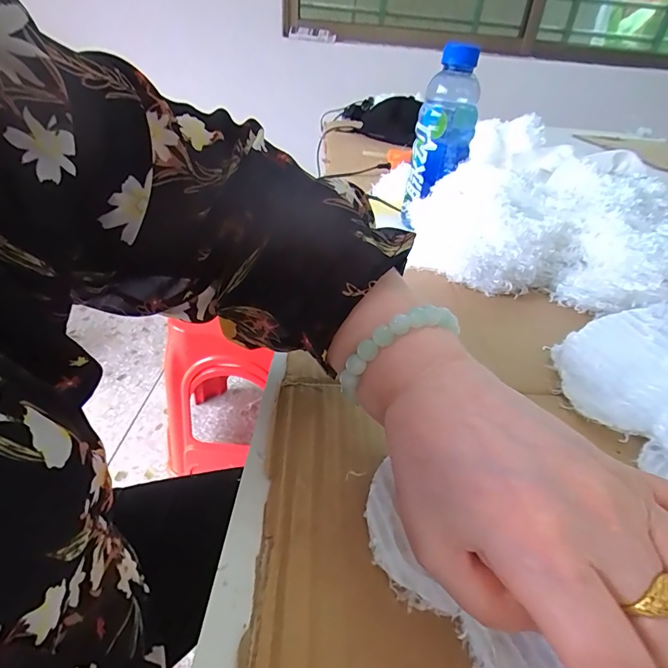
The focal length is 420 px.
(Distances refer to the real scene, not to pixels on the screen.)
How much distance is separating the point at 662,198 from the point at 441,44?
1994 mm

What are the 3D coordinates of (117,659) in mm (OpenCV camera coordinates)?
(-117, 176, 227)

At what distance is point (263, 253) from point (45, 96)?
107mm

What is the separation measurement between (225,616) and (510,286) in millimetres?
360

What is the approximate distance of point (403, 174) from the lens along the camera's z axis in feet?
2.265

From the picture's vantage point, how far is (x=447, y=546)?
0.485 feet

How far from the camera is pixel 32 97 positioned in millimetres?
153

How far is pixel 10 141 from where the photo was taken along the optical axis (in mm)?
150

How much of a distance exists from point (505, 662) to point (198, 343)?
806 mm

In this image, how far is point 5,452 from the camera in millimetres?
153

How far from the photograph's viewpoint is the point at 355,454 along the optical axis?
24.3 cm

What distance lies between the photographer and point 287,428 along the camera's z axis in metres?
0.260

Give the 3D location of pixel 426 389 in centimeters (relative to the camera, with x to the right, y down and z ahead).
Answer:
(3.9, 2.4, 17.7)

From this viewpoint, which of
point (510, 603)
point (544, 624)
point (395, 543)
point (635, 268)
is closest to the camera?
point (544, 624)

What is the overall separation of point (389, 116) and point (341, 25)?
139.3 centimetres

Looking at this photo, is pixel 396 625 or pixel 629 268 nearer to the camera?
pixel 396 625

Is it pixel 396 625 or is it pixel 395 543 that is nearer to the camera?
pixel 396 625

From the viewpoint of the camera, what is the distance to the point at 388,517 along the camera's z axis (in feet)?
0.682

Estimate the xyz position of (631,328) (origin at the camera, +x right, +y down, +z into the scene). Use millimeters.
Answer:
(221, -4, 310)

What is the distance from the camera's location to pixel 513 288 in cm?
41.6

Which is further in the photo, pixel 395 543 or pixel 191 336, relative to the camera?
pixel 191 336

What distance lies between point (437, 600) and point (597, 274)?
367mm

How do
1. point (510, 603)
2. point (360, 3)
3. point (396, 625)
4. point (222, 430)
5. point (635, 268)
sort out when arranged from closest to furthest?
1. point (510, 603)
2. point (396, 625)
3. point (635, 268)
4. point (222, 430)
5. point (360, 3)
